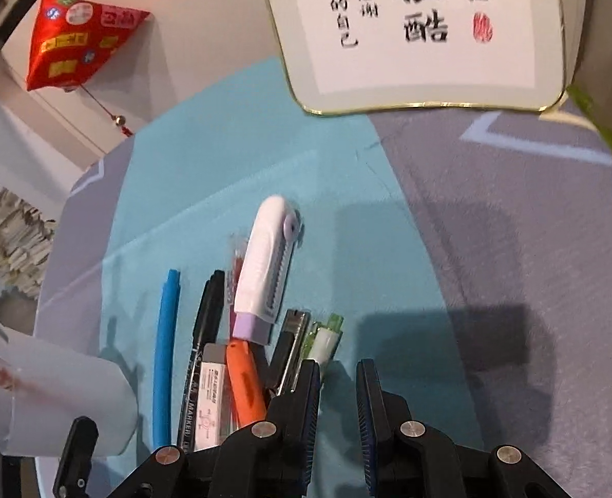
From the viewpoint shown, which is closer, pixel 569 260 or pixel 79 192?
pixel 569 260

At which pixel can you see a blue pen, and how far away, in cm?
(165, 357), 17.3 cm

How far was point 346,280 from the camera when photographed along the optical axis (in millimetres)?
157

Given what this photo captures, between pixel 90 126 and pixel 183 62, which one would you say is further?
pixel 90 126

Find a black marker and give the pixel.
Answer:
(203, 342)

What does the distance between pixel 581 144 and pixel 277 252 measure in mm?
203

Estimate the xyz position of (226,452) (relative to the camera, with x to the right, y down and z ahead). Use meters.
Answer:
(-0.020, 0.047, 0.063)

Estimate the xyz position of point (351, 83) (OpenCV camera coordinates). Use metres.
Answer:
(0.028, -0.114, 0.195)

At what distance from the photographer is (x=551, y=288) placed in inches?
4.57

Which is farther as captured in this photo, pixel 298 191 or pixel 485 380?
pixel 298 191

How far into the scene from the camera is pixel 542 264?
0.402 feet

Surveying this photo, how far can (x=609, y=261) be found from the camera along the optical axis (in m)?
0.11

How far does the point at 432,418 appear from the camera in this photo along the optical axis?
0.372ft

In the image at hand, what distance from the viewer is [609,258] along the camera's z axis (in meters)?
0.11

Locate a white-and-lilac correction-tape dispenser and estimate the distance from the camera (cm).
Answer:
(265, 270), 15.2 cm

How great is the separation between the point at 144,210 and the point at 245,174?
10.8 centimetres

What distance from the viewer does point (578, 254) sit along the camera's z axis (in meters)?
0.12

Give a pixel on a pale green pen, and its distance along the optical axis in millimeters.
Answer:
(324, 345), 139 millimeters

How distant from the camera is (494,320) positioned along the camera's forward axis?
0.399 feet

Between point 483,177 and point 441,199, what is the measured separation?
0.03m

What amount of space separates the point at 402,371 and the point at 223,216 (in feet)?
0.49
